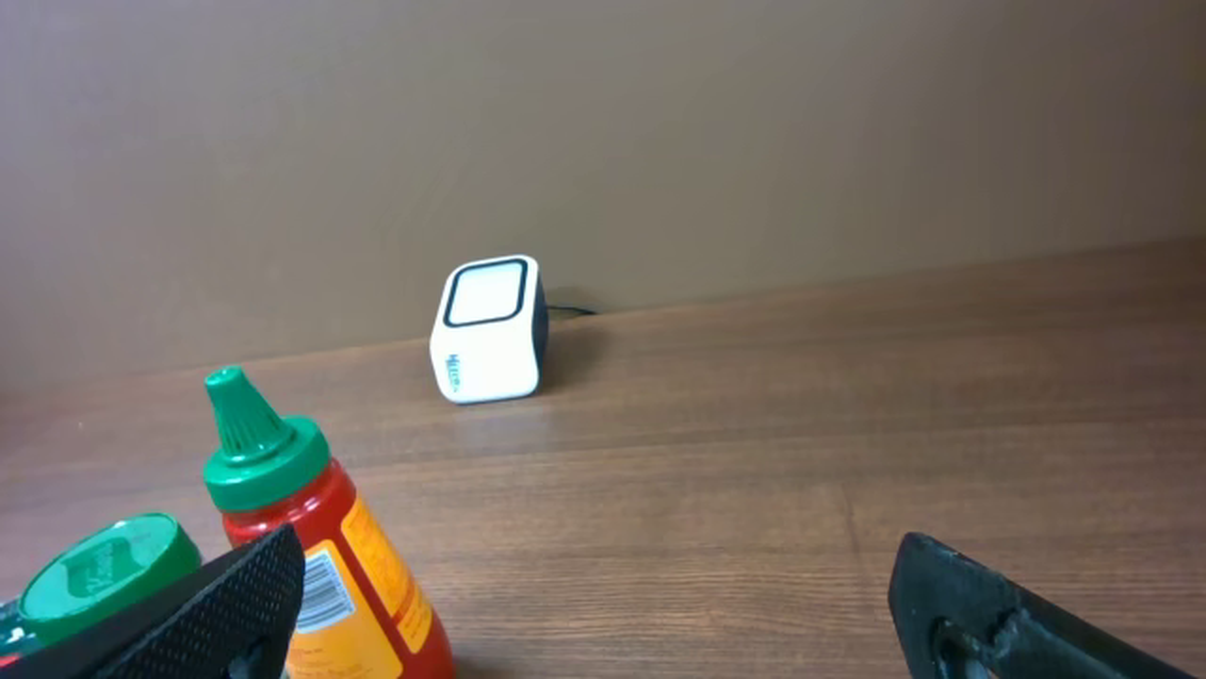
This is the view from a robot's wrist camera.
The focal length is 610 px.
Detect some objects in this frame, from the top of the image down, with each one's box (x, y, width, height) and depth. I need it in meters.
1. white cube device: [430, 255, 118, 149]; 0.505 m
2. red sauce bottle: [204, 368, 250, 311]; 0.228 m
3. green-lidded jar: [19, 513, 183, 132]; 0.284 m

